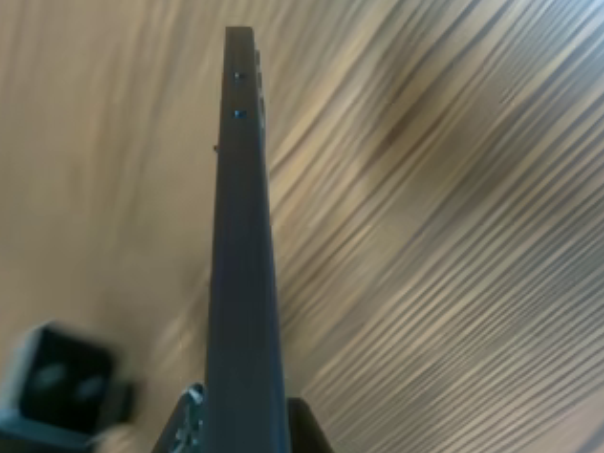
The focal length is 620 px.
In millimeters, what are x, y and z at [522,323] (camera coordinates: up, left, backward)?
(-38, -85, -248)

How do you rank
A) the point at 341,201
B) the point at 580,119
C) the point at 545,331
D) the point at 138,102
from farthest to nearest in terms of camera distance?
the point at 138,102 → the point at 341,201 → the point at 545,331 → the point at 580,119

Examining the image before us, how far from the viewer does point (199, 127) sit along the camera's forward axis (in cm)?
32.1

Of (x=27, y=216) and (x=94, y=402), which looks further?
(x=27, y=216)

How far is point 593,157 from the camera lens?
0.710ft

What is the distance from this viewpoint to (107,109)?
1.187 feet

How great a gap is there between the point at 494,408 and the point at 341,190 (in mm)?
112

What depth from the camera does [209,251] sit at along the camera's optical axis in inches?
13.52

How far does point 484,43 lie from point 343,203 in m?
0.09

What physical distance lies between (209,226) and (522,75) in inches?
7.12

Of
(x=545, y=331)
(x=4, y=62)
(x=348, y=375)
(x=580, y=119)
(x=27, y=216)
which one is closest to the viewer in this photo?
(x=580, y=119)

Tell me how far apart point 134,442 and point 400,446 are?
0.734 feet

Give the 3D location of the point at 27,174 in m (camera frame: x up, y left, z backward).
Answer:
(0.037, 0.198, -0.434)

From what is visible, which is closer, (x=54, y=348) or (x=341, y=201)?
(x=54, y=348)

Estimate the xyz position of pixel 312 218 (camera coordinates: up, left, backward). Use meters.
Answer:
(0.004, -0.004, -0.294)

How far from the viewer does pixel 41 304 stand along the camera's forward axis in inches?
18.60

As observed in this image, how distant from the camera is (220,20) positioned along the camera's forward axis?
0.962 feet

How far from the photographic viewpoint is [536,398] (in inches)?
10.00

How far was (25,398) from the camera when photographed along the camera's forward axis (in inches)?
9.44

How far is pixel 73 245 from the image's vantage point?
1.385ft

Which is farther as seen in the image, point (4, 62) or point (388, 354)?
point (4, 62)

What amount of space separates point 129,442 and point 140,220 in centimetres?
17.8

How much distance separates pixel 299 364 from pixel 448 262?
10.6cm
